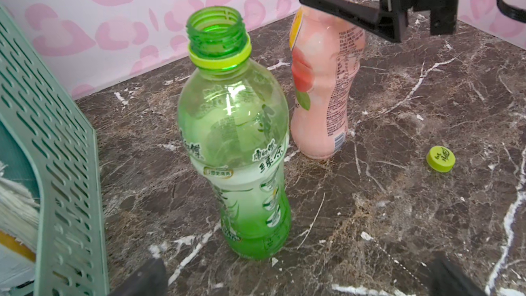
**Does the bottle at pixel (233, 107) measure less than 9 centimeters from side to side? Write 1 for yes and 0 for no.**
1

**Estimate the distance that separates the yellow-green cap at pixel (440, 158) and the bottle at pixel (233, 107).**
~28.6 centimeters

**Where along the depth axis is the yellow-green cap at pixel (440, 158), counting from the camera?**
~33.0 centimeters

